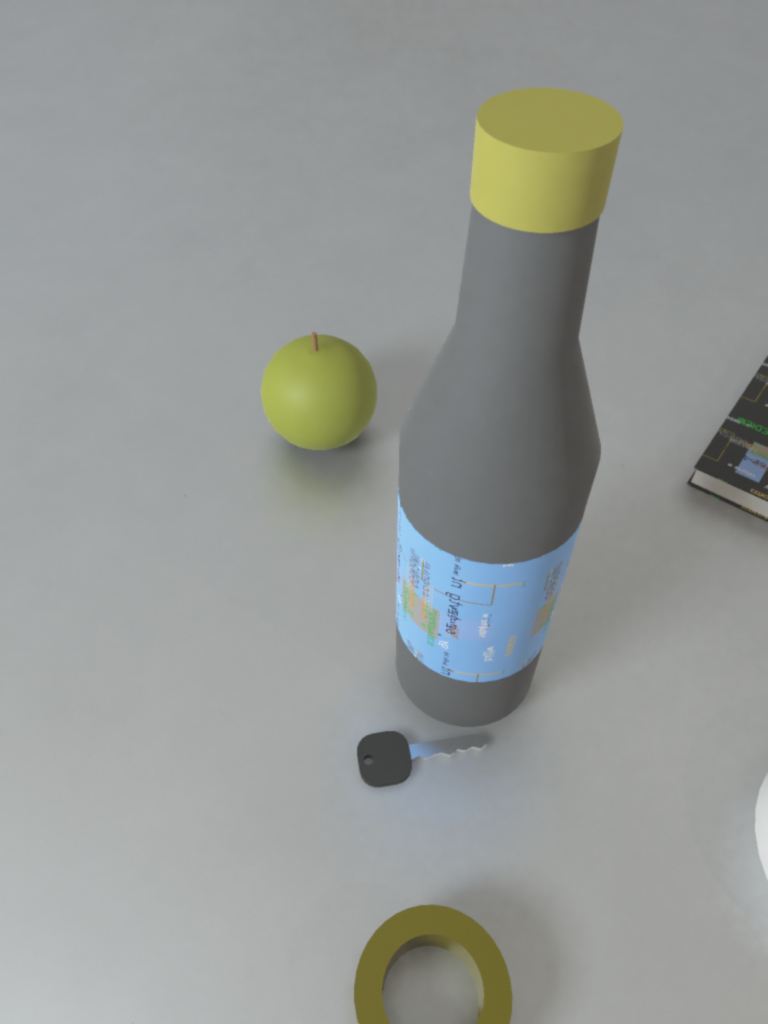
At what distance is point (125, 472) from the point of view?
410mm

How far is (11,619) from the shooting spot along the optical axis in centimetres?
35.3

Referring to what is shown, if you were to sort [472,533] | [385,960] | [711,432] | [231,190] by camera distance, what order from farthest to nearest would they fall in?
[231,190] → [711,432] → [385,960] → [472,533]

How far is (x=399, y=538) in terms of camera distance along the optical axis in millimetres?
260

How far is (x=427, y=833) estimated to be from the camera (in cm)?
29.2

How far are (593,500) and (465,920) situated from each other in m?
0.21

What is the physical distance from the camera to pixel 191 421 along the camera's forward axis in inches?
17.11

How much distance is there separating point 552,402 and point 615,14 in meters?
0.83

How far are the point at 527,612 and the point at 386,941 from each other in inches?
4.59

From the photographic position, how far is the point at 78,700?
1.074 feet

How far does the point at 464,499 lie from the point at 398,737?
5.45 inches

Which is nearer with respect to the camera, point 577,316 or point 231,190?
point 577,316

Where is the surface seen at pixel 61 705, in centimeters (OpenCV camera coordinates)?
(-13.6, 8.1, 32.6)

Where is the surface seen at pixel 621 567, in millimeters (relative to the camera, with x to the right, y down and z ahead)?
(113, 27, 370)

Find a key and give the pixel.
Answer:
(402, 754)

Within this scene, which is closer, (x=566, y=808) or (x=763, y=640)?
(x=566, y=808)

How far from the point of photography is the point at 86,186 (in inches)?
23.68

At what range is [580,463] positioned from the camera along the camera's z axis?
21.3 centimetres
